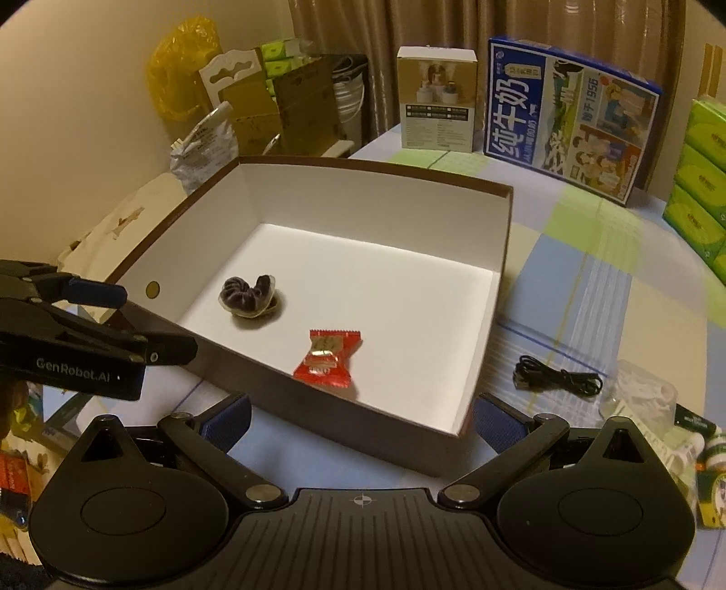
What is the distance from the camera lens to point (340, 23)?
1275 mm

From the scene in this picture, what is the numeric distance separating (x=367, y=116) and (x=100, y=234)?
4.640ft

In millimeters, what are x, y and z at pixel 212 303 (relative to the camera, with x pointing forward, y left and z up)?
(395, 189, 13)

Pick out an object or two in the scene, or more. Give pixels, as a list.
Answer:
- black cable [555,379]

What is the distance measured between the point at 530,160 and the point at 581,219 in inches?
5.96

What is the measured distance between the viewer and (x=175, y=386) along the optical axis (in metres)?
0.325

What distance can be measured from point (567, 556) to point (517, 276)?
38.0 centimetres

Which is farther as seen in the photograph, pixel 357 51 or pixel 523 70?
pixel 357 51

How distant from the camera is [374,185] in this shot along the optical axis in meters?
0.357

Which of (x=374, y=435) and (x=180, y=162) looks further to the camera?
(x=180, y=162)

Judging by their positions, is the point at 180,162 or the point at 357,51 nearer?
the point at 180,162

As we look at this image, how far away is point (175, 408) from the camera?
1.015 feet

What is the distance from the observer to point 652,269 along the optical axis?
353 millimetres

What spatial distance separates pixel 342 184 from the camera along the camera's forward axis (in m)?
0.371

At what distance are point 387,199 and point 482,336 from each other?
0.596 ft

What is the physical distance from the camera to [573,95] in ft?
1.189

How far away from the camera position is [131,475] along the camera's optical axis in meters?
0.053

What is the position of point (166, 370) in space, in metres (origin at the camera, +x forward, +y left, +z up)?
(0.340, 0.227, -0.064)
